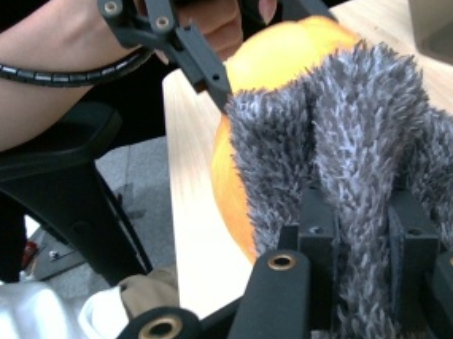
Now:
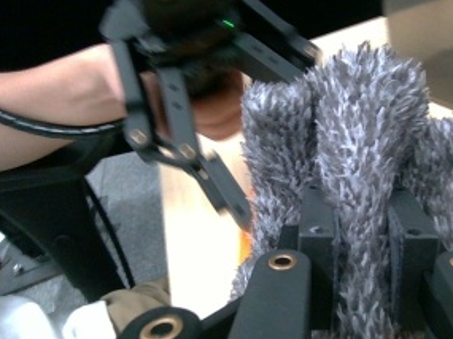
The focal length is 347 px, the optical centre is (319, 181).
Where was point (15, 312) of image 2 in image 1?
[31, 299]
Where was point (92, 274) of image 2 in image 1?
[111, 260]
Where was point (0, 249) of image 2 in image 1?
[37, 235]
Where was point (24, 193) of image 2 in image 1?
[36, 179]
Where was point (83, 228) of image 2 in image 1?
[99, 214]
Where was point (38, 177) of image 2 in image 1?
[46, 162]
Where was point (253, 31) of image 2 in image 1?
out of view
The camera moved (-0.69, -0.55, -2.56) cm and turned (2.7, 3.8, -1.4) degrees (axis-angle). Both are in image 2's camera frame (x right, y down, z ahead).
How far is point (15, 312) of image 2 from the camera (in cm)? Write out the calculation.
In image 1: (31, 299)
Lens distortion: small
Corrected for the turn = (31, 299) rotated by (-2.7, -3.8, 1.4) degrees = (-19, 318)
Parallax in x = -19 - 15 = -34 px
Pixels from centre = -19 - 319 = -338 px
Depth = (focal length · move right - pixels from centre · move ahead) / parallax = (347 · (-0.69) - (-338) · (-2.56)) / (-34) = (-239.43 - 865.28) / (-34) = -1104.71 / (-34) = 32.5 cm
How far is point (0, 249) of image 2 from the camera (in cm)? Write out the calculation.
In image 1: (37, 235)
Lens distortion: small
Corrected for the turn = (37, 235) rotated by (-2.7, -3.8, 1.4) degrees = (-8, 248)
Parallax in x = -8 - 0 = -8 px, too small to triangulate
Depth by eye ≈ 130.9 cm
